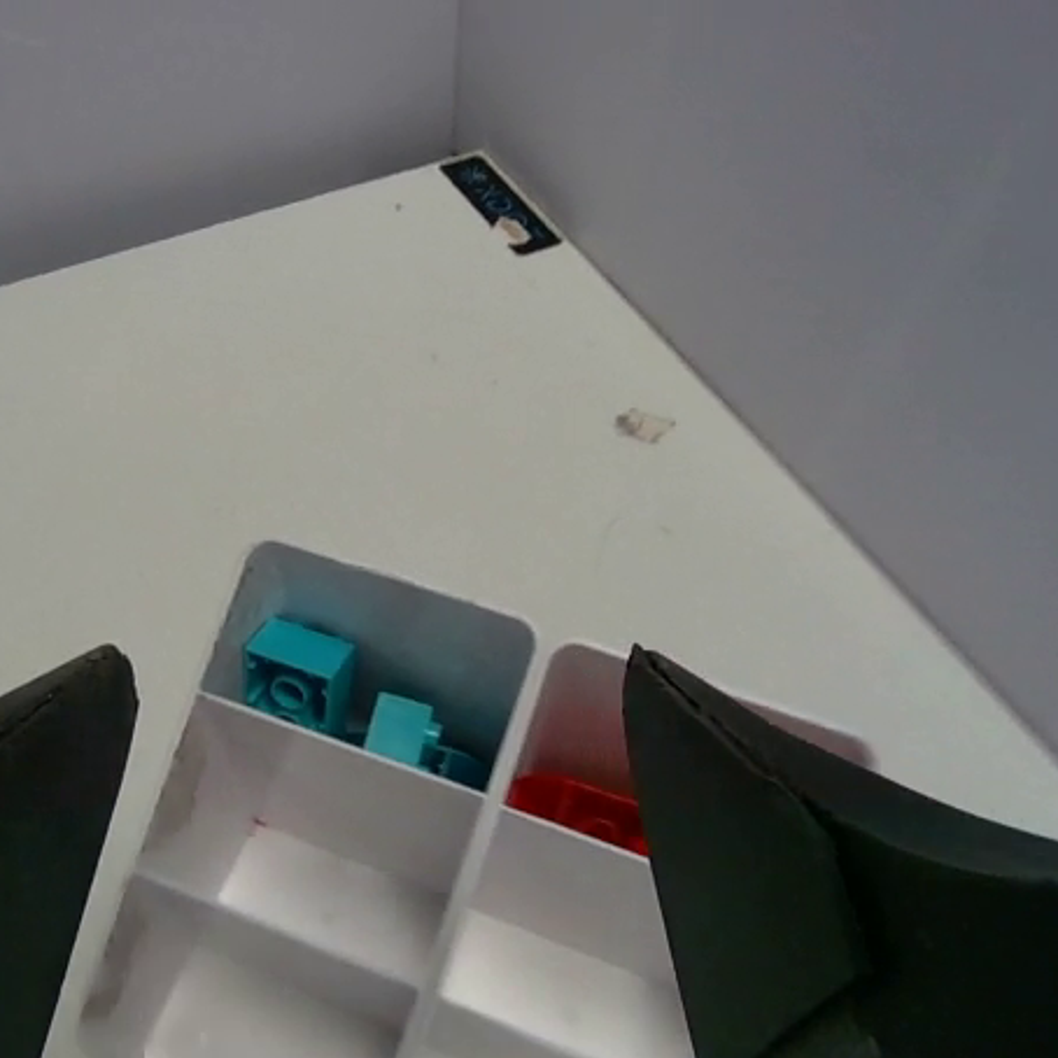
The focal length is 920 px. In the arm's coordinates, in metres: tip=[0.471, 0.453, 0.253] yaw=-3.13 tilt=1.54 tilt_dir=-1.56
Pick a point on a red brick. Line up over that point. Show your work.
Red brick: at (579, 809)
Spot straight below the gripper: (374, 998)
Gap right in the picture ≈ 0.068 m
Gap up in the picture ≈ 0.047 m
Picture right, in the arm's axes = (cos(yaw), sin(yaw)) = (cos(-3.13), sin(-3.13)) = (-1.000, -0.012)
Picture up, in the arm's axes = (-sin(yaw), cos(yaw)) = (0.012, -1.000)
Move = gap right × picture right + gap up × picture up = 0.068 × (-1.000, -0.012) + 0.047 × (0.012, -1.000) = (-0.067, -0.048) m
Target = tip + move = (0.471, 0.453) + (-0.067, -0.048) = (0.404, 0.405) m
Length of the move = √((-0.067)² + (-0.048)²) = 0.082 m
Already lined up (within 0.02 m)? 0.082 ≥ 0.02, so no
